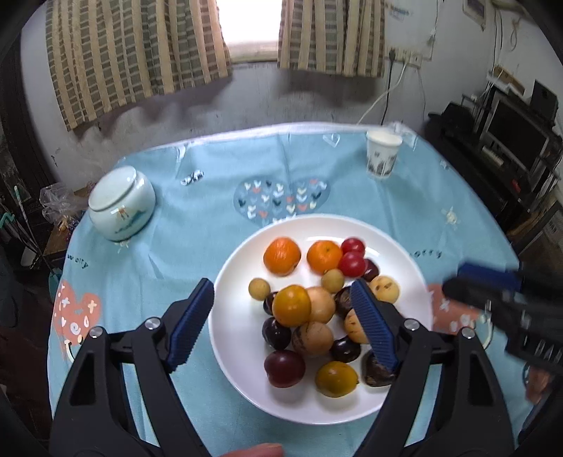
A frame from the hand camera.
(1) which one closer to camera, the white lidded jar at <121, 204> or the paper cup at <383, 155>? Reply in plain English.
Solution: That would be the white lidded jar.
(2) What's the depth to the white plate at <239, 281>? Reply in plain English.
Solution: Close to 24.8 centimeters.
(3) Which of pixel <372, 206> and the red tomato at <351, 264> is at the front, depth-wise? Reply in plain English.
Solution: The red tomato at <351, 264> sits closer.
